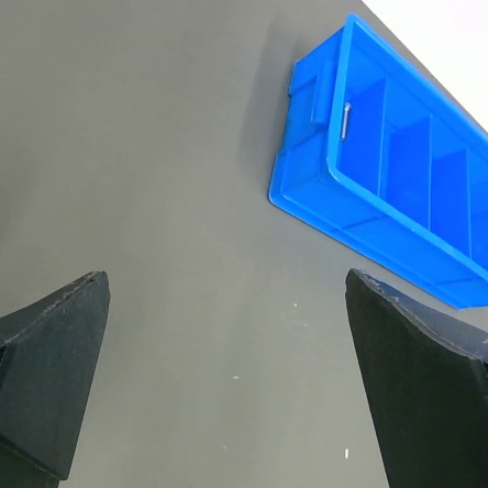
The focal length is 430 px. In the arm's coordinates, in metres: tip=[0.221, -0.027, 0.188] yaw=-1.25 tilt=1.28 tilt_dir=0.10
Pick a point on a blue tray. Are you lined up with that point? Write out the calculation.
Blue tray: pixel (427, 215)
Going straight down, the gripper lands at: (79, 325)
Offset right in the picture: about 0.355 m
Offset up in the picture: about 0.136 m
Picture right, in the arm's axes = (cos(yaw), sin(yaw)) = (cos(-1.25), sin(-1.25)) = (0.315, -0.949)
Picture up, in the arm's axes = (-sin(yaw), cos(yaw)) = (0.949, 0.315)
Move = offset right * picture right + offset up * picture up = 0.355 * (0.315, -0.949) + 0.136 * (0.949, 0.315) = (0.241, -0.294) m
Goal = tip + move = (0.221, -0.027) + (0.241, -0.294) = (0.462, -0.321) m
Distance to move = sqrt(0.241^2 + (-0.294)^2) = 0.380 m
Lined up (within 0.02 m)? 0.380 >= 0.02, so no
